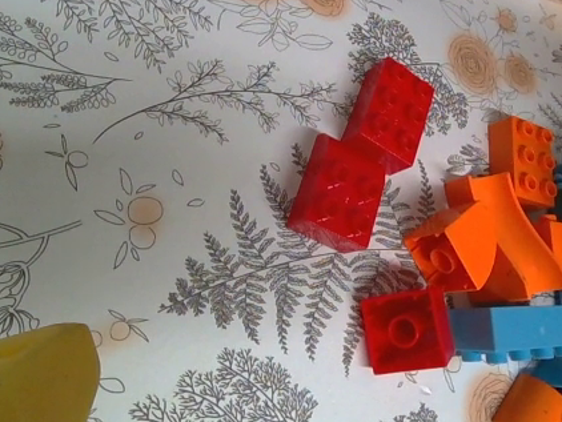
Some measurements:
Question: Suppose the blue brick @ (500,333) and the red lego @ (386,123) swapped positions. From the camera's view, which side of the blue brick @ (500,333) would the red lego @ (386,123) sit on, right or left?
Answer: right

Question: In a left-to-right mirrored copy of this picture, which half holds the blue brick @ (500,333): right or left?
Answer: left

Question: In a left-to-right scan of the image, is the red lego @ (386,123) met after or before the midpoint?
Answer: after

